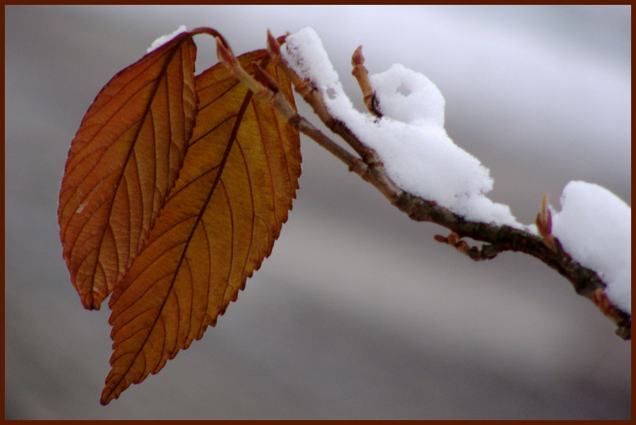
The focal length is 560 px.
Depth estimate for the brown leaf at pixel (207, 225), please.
From the lens, the brown leaf at pixel (207, 225) is about 4.7 inches away.
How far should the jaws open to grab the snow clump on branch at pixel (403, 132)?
To fit around the snow clump on branch at pixel (403, 132), the fingers should spread 0.7 inches.
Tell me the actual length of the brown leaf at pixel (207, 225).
Along its longest axis, the brown leaf at pixel (207, 225) measures 3.1 inches.
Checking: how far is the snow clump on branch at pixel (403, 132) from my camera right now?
The distance between the lens and the snow clump on branch at pixel (403, 132) is 4.6 inches.
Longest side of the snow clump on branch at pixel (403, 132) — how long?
The physical length of the snow clump on branch at pixel (403, 132) comes to roughly 2.4 inches.
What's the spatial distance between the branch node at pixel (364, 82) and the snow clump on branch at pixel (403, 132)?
The snow clump on branch at pixel (403, 132) lies at a distance from the branch node at pixel (364, 82) of about 0.5 inches.
